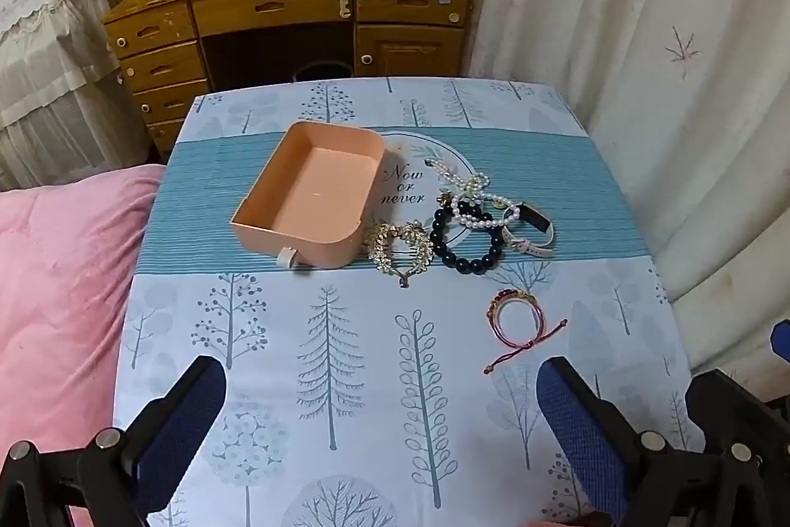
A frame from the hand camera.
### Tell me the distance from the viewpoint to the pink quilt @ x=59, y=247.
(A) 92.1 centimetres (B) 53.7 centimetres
B

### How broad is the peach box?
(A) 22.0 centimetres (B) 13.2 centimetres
B

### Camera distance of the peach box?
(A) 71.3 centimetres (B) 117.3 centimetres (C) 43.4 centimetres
C

